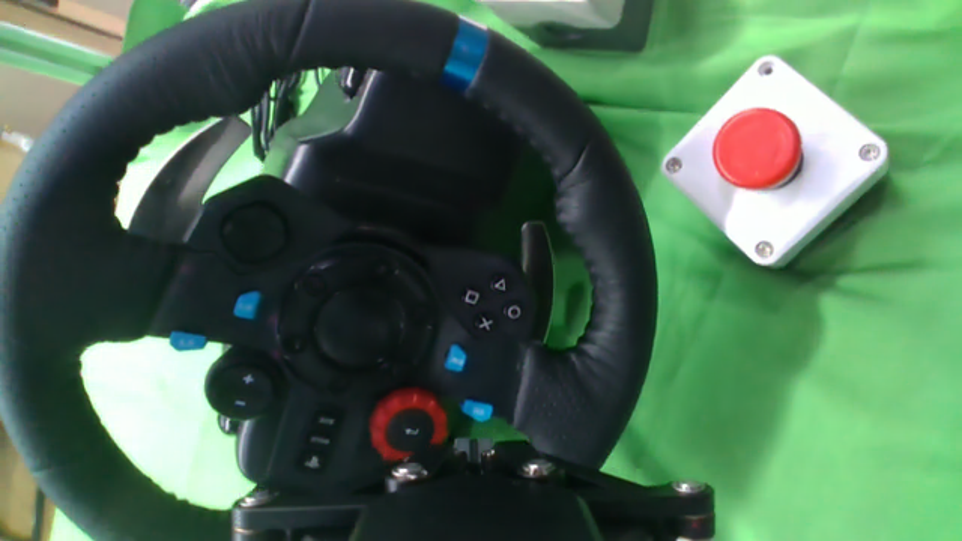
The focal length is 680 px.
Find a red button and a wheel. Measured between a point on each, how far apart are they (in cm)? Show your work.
Red button: pixel (774, 161), depth ~ 28.0 cm
Wheel: pixel (588, 211), depth ~ 29.9 cm
Difference across the image ~ 7.6 cm
Depth difference = 29.9 - 28.0 = 1.9 cm
Straight-line distance = sqrt(difference across the image**2 + depth difference**2) = sqrt(7.6**2 + 1.9**2) = 7.8 cm
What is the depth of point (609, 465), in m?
0.408
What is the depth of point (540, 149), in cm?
29.3
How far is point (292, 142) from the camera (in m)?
0.356
